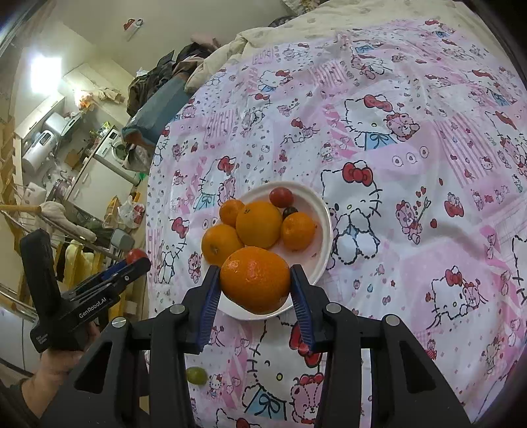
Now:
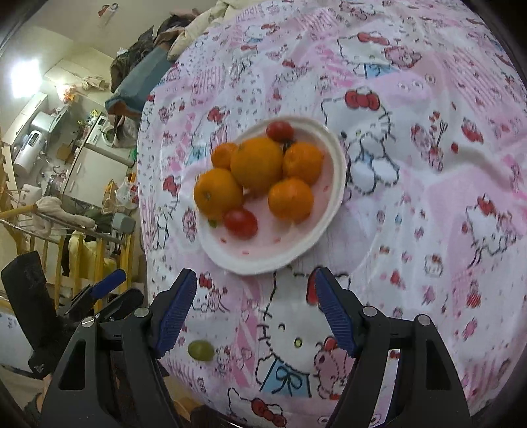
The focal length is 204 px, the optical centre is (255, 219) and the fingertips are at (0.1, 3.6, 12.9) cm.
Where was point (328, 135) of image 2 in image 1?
[322, 208]
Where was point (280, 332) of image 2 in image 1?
[265, 367]
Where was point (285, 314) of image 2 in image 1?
[271, 353]
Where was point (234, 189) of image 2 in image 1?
[238, 246]
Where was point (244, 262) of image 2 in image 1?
[241, 308]
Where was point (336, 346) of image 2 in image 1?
[309, 382]
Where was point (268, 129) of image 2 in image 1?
[272, 194]
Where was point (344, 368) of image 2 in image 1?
[314, 399]
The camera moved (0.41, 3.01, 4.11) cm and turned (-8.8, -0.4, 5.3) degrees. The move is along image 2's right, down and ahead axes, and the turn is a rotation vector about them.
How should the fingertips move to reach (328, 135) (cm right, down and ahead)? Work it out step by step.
In image 1: (322, 208)
Lens distortion: too large to triangulate
Depth ≈ 18.5 cm
Right of the camera ≈ 7.5 cm
Down from the camera ≈ -8.5 cm
From the fingertips = (right, down, depth) - fingertips = (7.5, -8.5, 18.5) - (0.1, 3.6, 12.9) = (7.4, -12.1, 5.6) cm
If I closed now, would that point be between the fingertips? no
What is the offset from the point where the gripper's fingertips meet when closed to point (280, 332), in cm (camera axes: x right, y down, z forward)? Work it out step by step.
In image 1: (265, 367)
Lens distortion: too large to triangulate
Depth ≈ 17.2 cm
Right of the camera ≈ 2.4 cm
Down from the camera ≈ 10.8 cm
From the fingertips = (right, down, depth) - fingertips = (2.4, 10.8, 17.2) - (0.1, 3.6, 12.9) = (2.3, 7.2, 4.3) cm
If I closed now, would that point be between the fingertips? no
